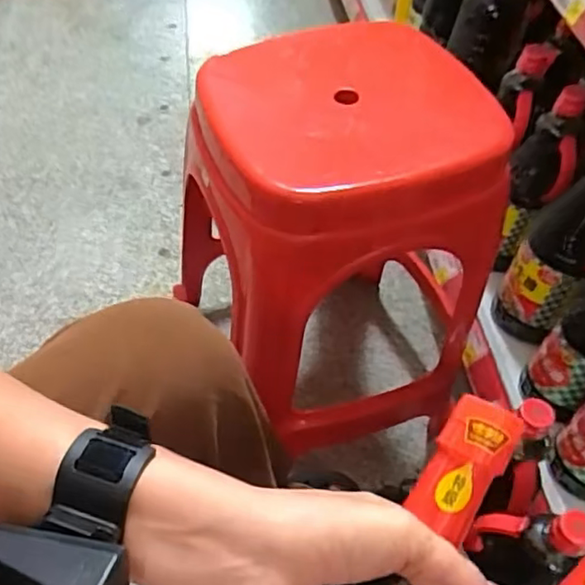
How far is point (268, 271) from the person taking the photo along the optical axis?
2.007ft

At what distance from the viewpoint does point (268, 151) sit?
2.234ft

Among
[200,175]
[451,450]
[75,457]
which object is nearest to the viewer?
[75,457]

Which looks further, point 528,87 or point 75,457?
point 528,87

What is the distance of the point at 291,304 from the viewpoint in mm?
629

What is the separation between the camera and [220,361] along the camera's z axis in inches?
16.81

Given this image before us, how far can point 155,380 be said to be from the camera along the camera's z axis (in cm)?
38.7

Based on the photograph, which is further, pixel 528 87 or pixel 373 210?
pixel 528 87

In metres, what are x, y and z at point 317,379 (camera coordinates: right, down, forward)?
(0.031, 0.139, 0.946)

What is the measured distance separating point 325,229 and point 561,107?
43.9 centimetres

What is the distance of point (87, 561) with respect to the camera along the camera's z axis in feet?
0.72

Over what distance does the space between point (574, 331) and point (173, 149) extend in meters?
0.90

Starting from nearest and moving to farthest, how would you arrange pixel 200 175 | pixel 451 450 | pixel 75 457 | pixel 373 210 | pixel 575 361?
pixel 75 457 → pixel 451 450 → pixel 373 210 → pixel 200 175 → pixel 575 361

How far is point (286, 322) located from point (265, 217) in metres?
0.12

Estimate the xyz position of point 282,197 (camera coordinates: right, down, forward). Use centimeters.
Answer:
(-1.4, -7.8, 56.5)

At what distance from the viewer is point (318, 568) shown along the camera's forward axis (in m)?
0.25

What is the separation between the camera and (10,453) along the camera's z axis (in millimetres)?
258

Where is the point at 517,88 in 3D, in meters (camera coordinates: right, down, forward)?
(0.292, -0.264, 0.938)

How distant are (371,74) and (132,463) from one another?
0.52m

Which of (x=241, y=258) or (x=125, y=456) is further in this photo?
(x=241, y=258)

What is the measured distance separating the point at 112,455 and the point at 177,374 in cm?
14.0

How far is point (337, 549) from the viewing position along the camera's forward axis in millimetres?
249

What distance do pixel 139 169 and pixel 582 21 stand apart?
2.565ft
